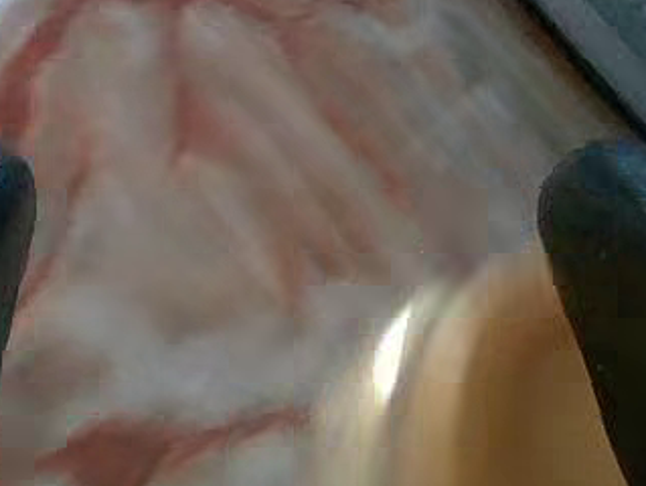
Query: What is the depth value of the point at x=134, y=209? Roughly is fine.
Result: About 18 cm
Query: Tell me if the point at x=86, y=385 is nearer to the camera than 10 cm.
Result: Nope
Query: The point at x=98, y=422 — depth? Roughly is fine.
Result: About 14 cm
